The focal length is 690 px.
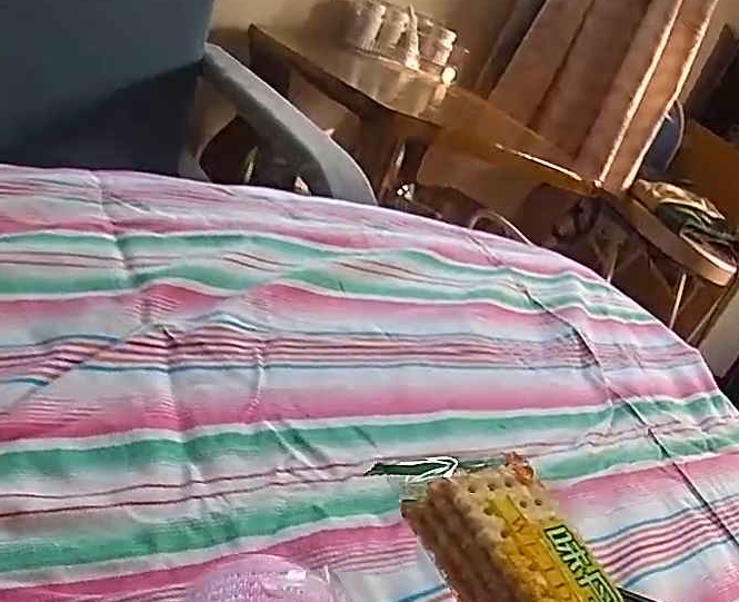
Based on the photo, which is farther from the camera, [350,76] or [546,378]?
[350,76]

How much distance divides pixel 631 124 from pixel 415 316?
1286mm

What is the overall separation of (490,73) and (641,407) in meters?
1.254

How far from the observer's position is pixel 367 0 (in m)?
1.341

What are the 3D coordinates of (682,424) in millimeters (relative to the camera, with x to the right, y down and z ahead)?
(258, 85, 513)

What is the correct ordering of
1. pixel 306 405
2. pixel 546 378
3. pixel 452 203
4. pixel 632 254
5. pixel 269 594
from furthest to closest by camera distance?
pixel 632 254 > pixel 452 203 > pixel 546 378 > pixel 306 405 > pixel 269 594

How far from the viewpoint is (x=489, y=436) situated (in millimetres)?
375

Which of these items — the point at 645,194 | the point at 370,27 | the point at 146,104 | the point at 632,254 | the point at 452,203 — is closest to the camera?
the point at 146,104

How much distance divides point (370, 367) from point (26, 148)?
0.722 meters

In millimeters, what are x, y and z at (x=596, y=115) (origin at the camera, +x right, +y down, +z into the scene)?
(540, -469, 1548)

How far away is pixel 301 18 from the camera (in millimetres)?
1334

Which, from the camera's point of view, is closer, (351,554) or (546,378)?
(351,554)

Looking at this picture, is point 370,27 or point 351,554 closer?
point 351,554

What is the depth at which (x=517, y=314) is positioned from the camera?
1.785 feet

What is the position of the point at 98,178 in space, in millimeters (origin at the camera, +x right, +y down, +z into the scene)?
(-186, -95, 456)

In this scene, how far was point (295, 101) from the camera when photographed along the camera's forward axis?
132.9 cm

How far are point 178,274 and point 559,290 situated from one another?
0.372 metres

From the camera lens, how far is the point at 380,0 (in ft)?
4.514

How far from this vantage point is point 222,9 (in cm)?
123.7

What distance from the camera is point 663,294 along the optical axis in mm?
1881

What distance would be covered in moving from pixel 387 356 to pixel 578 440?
0.134 m

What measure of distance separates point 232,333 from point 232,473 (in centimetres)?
10.0

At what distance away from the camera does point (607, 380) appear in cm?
51.6
